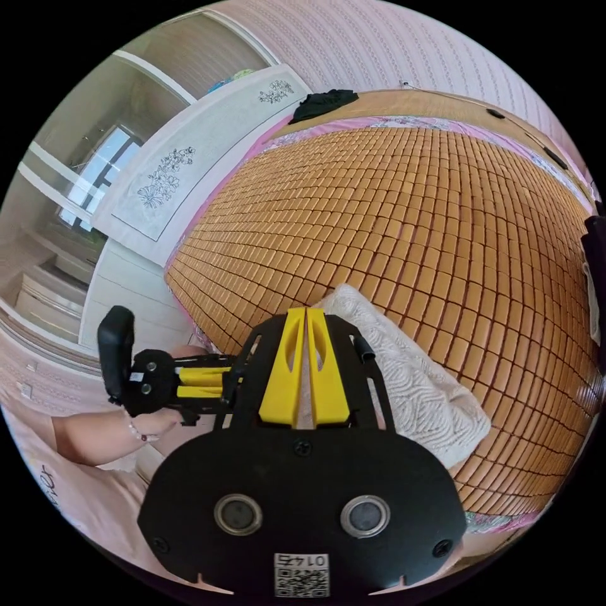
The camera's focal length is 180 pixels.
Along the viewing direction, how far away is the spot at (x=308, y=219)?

0.38 metres

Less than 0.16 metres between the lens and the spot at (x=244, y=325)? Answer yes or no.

no

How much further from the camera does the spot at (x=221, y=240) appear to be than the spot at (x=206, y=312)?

0.11 metres

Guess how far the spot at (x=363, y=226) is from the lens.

0.31 metres

